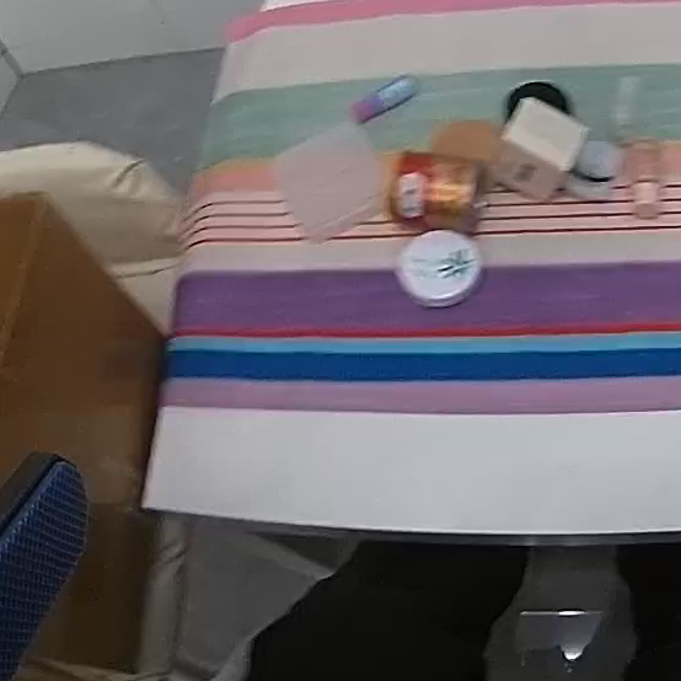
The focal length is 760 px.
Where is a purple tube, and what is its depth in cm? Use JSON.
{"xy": [384, 97], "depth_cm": 62.8}
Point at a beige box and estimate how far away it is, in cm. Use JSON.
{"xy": [541, 146], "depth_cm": 52.3}
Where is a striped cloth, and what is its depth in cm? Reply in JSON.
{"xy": [639, 322], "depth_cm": 49.9}
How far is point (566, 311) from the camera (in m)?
0.514
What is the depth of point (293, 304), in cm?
55.8
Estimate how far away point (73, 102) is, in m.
1.432
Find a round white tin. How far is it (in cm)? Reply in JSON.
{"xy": [439, 269], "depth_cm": 53.7}
